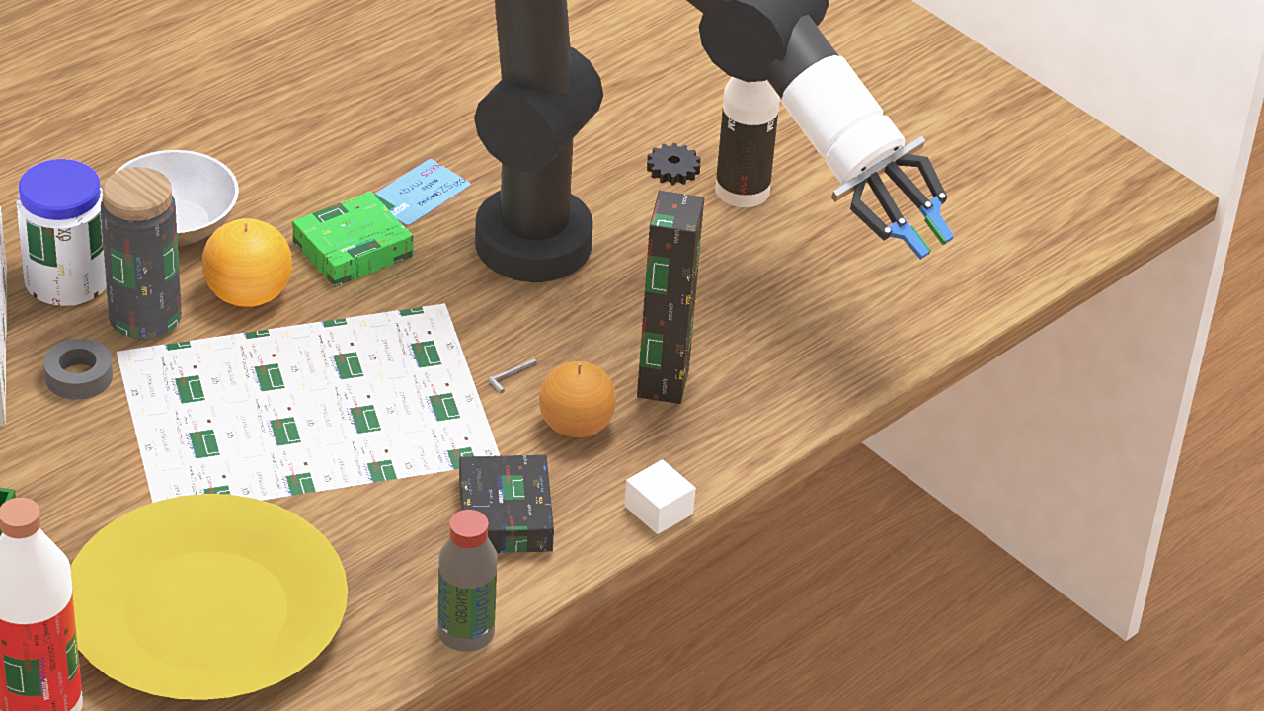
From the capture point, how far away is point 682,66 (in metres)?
3.144

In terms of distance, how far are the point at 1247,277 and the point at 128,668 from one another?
1853mm

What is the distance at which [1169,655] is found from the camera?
11.257ft

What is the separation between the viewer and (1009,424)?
11.257ft

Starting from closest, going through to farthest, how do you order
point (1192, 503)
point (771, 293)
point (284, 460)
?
point (284, 460) < point (771, 293) < point (1192, 503)

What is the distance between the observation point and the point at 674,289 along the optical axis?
8.838ft

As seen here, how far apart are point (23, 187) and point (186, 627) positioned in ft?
1.516

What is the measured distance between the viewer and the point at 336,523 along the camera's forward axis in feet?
8.694

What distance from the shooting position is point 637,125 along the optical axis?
307.0cm

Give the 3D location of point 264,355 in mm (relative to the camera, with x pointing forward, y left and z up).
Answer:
(2798, 324, 0)

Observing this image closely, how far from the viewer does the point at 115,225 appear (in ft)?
8.911

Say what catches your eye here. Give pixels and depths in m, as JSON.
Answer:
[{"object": "box", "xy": [353, 239], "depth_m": 2.882}]

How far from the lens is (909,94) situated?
10.272 ft

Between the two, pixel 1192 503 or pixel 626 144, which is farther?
pixel 1192 503

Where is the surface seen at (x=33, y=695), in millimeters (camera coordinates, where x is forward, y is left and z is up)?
(2431, 459, -260)

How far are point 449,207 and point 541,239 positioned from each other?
124mm

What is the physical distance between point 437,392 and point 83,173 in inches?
14.46

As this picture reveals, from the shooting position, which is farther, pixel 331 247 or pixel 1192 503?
pixel 1192 503
